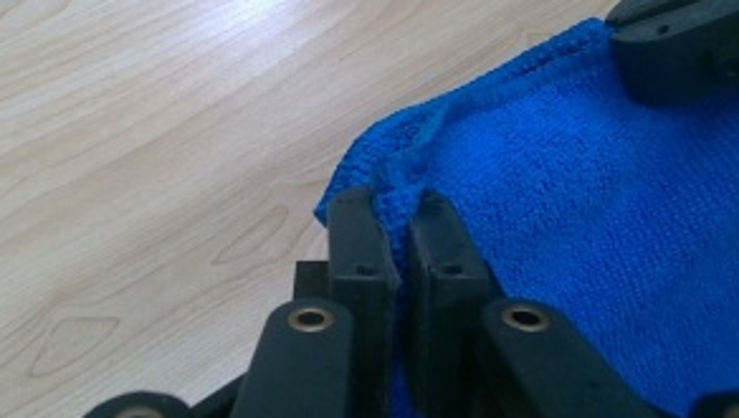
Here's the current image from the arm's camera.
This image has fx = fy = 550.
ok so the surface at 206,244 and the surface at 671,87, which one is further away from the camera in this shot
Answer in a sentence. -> The surface at 206,244 is further.
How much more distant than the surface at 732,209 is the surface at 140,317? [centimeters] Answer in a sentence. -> The surface at 140,317 sits 4.0 cm further back.
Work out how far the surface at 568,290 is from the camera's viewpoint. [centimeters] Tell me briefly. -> Maybe 11.2 cm.
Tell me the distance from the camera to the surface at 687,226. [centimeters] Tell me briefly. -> 13.5 cm.
